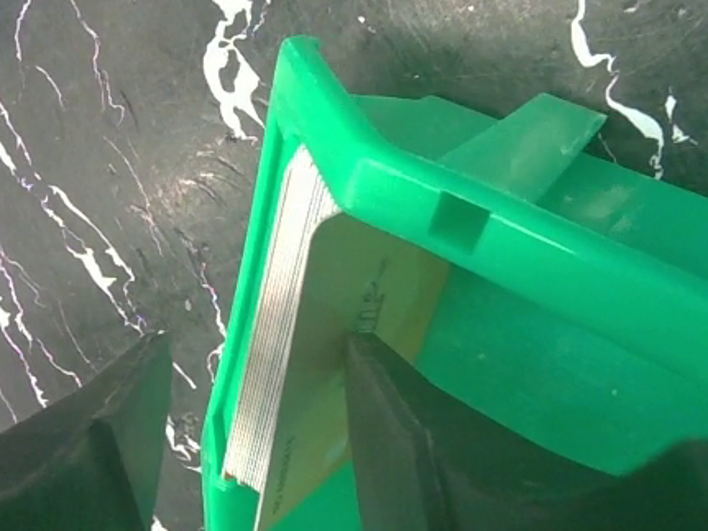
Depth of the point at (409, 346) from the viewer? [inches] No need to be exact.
Roughly 7 inches from the viewpoint.
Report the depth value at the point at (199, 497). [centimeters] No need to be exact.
Looks like 26 centimeters.
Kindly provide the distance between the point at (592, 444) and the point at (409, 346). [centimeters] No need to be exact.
Roughly 5 centimeters.
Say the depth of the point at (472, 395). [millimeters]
I'd estimate 186 millimeters.
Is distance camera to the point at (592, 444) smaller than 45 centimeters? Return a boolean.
True
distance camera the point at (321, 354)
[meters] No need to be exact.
Estimated at 0.13 meters.
